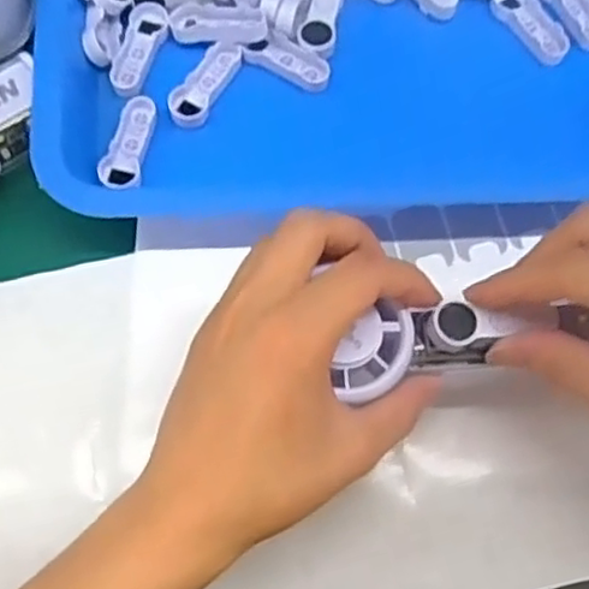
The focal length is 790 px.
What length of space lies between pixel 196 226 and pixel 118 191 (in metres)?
0.040

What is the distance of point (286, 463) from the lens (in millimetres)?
263

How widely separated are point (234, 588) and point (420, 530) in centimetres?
8.4

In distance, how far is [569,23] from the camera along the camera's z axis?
420mm

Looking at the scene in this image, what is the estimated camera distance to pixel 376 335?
299mm

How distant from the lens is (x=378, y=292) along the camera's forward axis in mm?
279

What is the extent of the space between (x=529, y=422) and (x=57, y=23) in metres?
0.292

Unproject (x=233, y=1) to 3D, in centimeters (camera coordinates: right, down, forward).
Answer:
(-3.0, -14.2, 40.9)

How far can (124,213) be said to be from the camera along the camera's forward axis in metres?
0.377

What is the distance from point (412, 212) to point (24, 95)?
0.620ft

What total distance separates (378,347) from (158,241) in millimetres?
139

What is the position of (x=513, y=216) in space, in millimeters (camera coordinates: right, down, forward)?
(105, -36, 387)

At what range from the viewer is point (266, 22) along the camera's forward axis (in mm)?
404

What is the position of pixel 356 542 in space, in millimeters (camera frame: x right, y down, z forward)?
(27, 109, 333)

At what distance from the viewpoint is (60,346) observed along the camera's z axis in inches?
13.98

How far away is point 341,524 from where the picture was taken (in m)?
0.334

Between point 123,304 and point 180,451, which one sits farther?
point 123,304

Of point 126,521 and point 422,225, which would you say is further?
point 422,225

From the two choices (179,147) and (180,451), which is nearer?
(180,451)

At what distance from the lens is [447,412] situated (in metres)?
0.350

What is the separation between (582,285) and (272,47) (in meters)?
0.212
